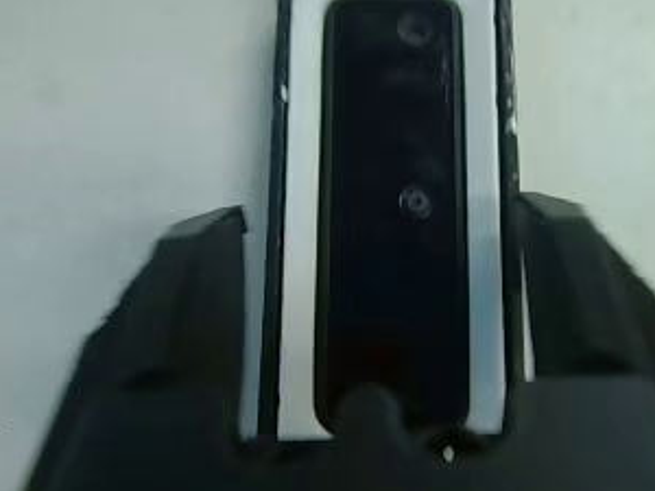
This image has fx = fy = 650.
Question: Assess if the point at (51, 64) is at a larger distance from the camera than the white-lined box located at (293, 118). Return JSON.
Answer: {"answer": true}

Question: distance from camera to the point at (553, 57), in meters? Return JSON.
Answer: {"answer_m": 0.15}

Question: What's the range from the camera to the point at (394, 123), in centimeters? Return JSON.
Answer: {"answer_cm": 13}

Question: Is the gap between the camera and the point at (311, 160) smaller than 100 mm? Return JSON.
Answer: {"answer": false}

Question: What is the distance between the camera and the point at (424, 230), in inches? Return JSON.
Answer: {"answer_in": 5}

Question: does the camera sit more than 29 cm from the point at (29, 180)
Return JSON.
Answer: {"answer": false}

